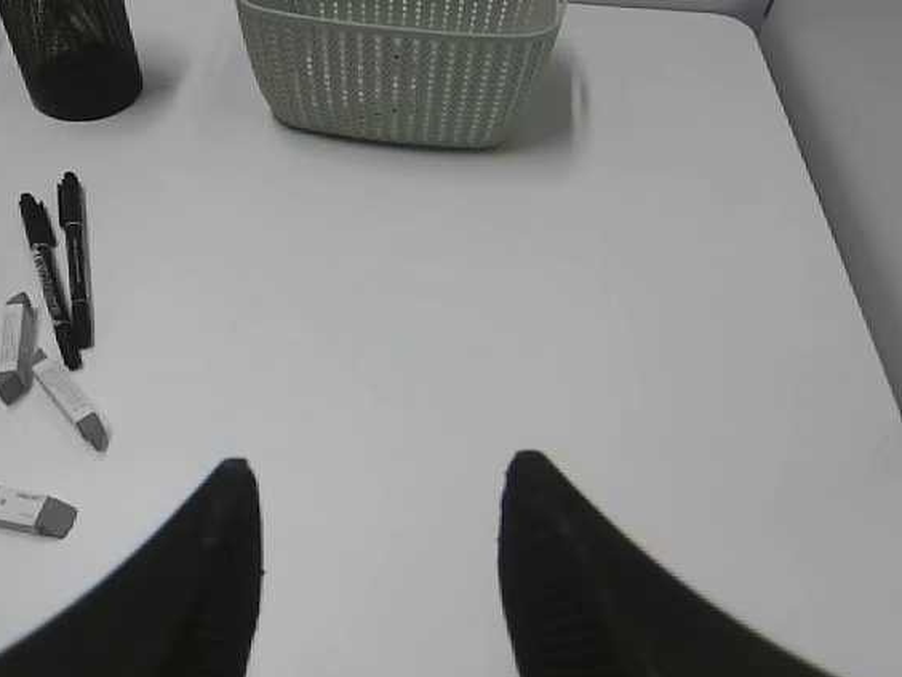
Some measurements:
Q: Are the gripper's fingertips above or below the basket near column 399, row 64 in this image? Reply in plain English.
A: In the image, the gripper's fingertips are below the basket near column 399, row 64.
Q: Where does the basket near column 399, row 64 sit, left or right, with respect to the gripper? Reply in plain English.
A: To grasp the basket near column 399, row 64, the jaws have to slide right.
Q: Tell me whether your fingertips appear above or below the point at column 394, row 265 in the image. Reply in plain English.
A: The fingertips appear below the point at column 394, row 265 in the image.
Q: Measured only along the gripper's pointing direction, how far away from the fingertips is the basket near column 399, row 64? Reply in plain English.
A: The fingertips would draw even with the basket near column 399, row 64 after a forward move of 16 inches.
